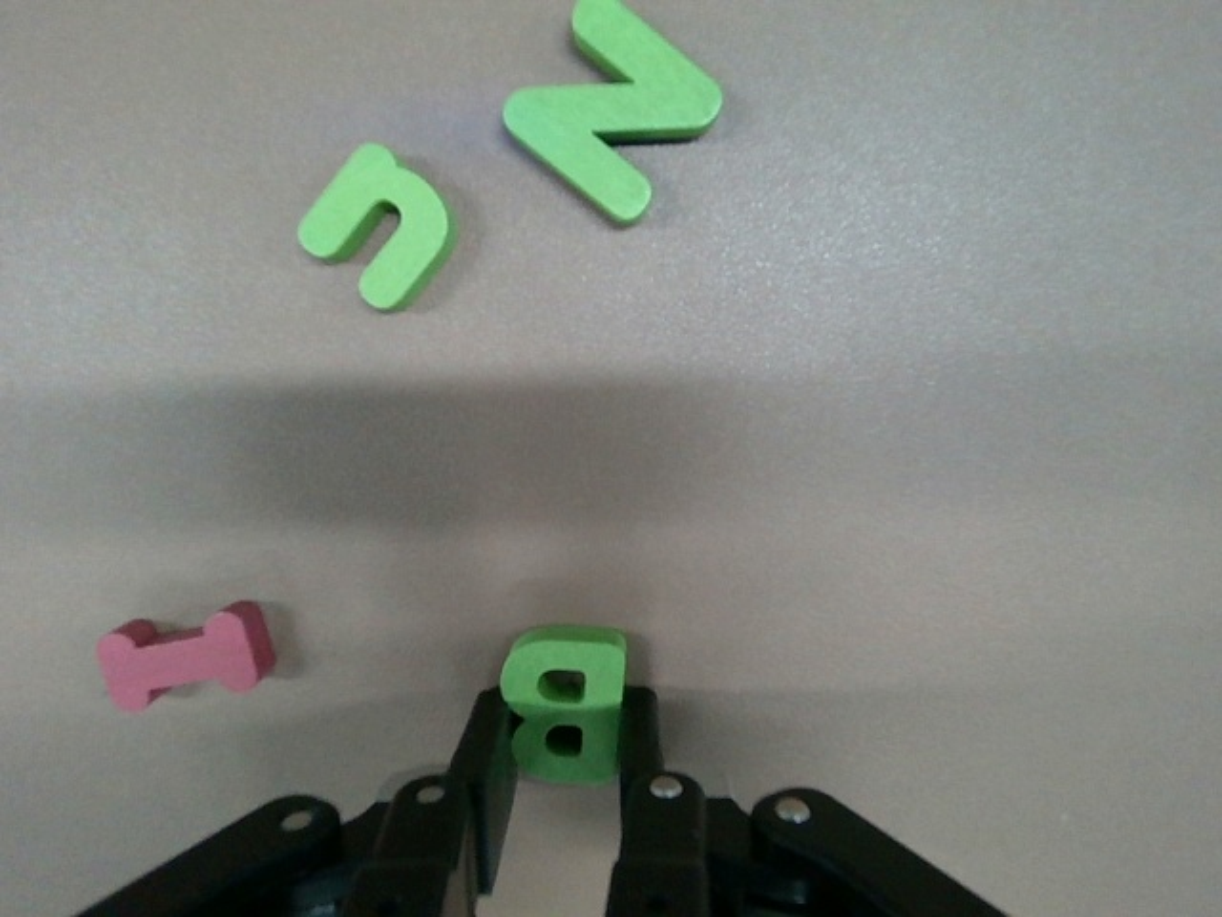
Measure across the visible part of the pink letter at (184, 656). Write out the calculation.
True size ≈ 3.3 cm
Opposite edges: (102, 672), (272, 640)
Size in pixels = √((272 − 102)² + (672 − 640)²) = 173 px
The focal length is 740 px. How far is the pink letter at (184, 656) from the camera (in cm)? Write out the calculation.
Depth = focal length × true size / size in pixels = 740 × 3.3 / 173 = 14.1 cm
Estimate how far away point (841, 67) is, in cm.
13.5
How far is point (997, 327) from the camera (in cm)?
14.1
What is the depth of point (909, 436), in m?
0.145
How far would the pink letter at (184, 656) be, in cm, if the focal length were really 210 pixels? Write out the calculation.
Depth = focal length × true size / size in pixels = 210 × 3.3 / 173 = 4.0 cm
